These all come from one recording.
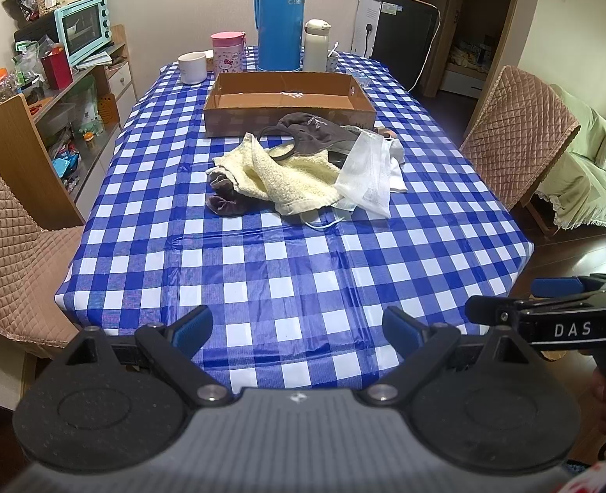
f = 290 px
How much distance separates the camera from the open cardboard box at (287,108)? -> 0.493 metres
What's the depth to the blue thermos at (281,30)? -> 0.613 metres
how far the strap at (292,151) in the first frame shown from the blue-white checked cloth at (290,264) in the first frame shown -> 0.183 metres
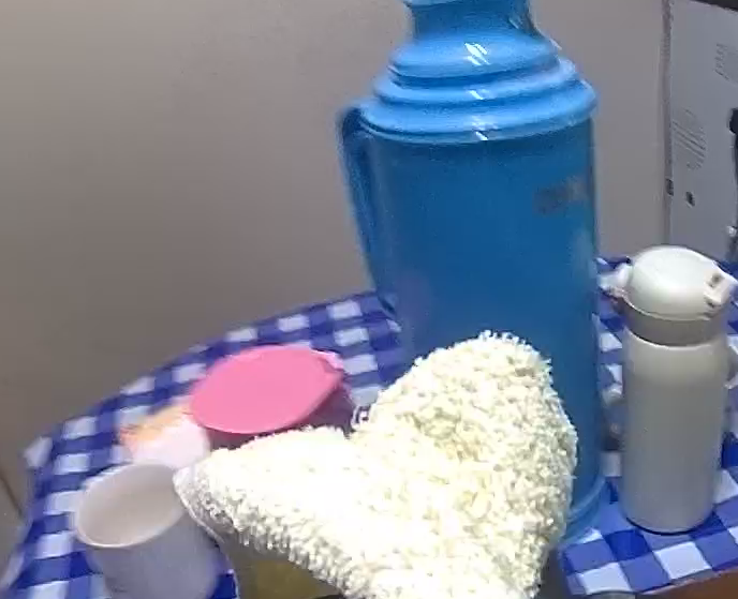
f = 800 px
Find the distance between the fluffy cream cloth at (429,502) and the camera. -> 0.111 metres
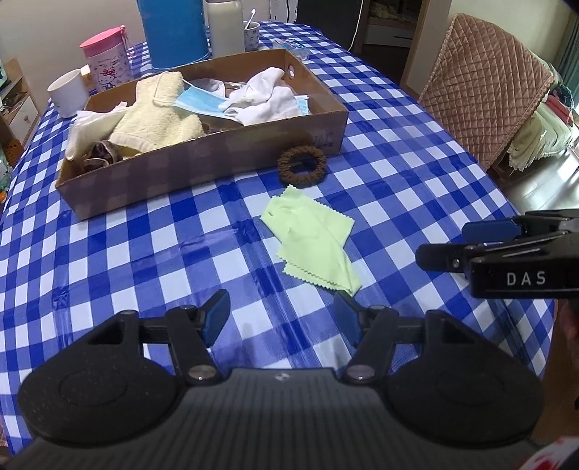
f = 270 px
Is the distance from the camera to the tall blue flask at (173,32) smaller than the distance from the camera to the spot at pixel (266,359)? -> No
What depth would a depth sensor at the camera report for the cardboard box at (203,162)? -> 0.268 metres
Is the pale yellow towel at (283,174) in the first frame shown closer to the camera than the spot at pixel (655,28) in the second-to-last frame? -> Yes
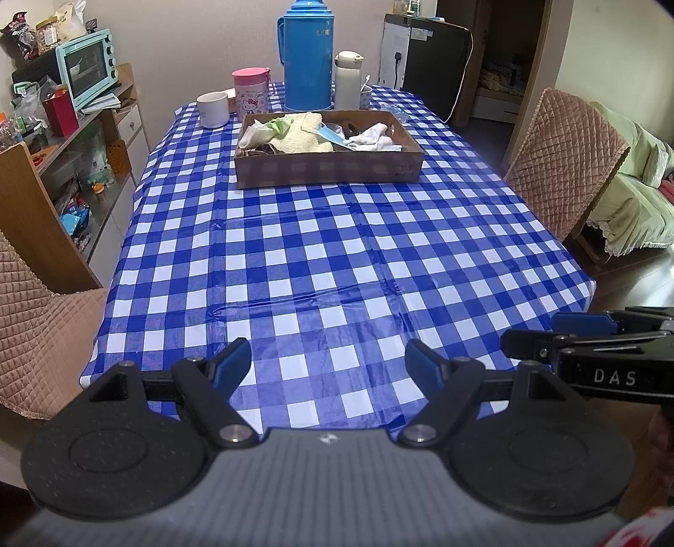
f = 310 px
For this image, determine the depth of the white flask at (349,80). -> 0.683 metres
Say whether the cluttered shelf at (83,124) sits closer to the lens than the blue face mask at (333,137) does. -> No
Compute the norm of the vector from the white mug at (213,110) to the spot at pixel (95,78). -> 0.840 metres
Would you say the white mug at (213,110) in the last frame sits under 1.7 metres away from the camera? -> Yes
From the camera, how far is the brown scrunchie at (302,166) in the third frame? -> 0.302 metres
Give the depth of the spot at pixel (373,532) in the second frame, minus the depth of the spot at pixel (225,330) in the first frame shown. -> -0.206 metres
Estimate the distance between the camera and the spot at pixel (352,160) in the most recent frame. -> 0.521 metres
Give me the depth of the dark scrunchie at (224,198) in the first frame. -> 0.406 metres
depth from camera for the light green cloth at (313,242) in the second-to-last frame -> 0.246 metres
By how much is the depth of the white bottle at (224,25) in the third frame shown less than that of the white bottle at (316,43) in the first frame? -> 0.257 metres
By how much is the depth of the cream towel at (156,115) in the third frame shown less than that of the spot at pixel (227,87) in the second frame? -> 0.819 metres
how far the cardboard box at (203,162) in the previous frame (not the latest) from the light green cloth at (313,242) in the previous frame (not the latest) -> 0.140 metres
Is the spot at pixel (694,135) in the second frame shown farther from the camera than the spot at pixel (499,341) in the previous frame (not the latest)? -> Yes
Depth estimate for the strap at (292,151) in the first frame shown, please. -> 0.437 metres
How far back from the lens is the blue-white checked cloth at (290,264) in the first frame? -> 0.371 metres
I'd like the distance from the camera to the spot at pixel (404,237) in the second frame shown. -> 0.427 metres
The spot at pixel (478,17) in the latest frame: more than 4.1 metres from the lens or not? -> No
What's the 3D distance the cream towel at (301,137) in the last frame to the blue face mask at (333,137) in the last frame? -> 0.069 metres
